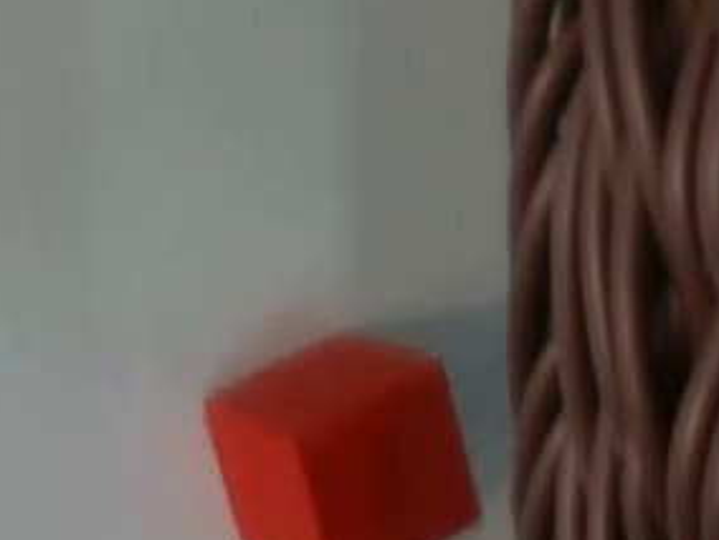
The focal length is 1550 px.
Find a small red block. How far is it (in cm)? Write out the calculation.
Location: (345, 462)
Edge pixels: (229, 501), (457, 425)
Size in pixels = √((457 − 229)² + (501 − 425)²) = 240 px
Physical size ≈ 3.9 cm
Depth = focal length × physical size ÷ size in pixels = 1550 × 3.9 ÷ 240 = 25.2 cm
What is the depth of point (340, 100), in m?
0.26
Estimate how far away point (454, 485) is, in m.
0.24
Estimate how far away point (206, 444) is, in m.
0.26
